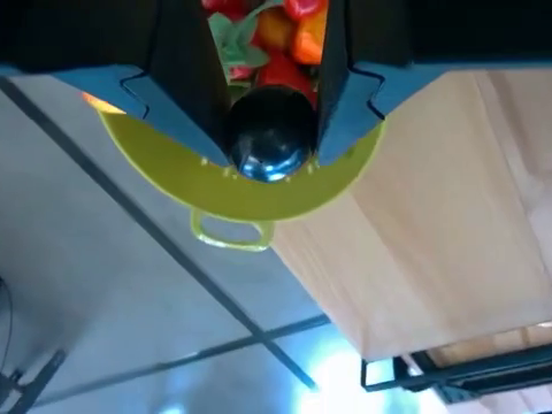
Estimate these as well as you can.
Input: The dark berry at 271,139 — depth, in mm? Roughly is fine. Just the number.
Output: 95
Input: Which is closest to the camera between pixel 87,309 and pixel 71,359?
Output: pixel 87,309
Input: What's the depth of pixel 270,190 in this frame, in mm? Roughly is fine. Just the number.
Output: 237
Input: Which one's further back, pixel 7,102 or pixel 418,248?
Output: pixel 7,102
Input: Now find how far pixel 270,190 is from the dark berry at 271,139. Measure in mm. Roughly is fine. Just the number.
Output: 142
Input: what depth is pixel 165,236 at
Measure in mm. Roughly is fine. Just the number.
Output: 1759
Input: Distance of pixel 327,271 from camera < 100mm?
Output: no
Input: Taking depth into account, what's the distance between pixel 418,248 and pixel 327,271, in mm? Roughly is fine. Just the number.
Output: 82
